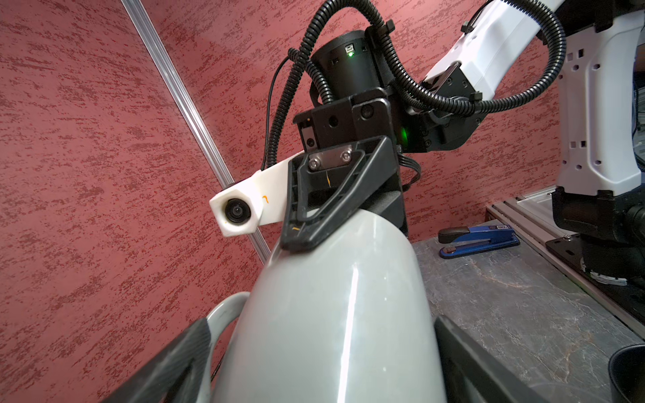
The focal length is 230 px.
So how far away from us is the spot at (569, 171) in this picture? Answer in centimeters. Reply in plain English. 31.7 centimeters or so.
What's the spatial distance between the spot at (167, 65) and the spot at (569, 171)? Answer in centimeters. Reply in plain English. It comes to 96.6 centimeters.
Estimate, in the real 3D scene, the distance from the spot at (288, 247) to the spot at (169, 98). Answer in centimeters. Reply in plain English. It's about 81.2 centimeters.
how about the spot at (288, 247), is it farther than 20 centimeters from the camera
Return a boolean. False
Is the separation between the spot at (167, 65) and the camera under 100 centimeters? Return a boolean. True
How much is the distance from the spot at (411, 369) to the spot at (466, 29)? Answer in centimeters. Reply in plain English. I'd say 31.2 centimeters.
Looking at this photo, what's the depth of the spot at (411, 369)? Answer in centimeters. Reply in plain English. Approximately 6.2 centimeters.
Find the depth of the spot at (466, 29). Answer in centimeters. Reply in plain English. Roughly 24.4 centimeters.
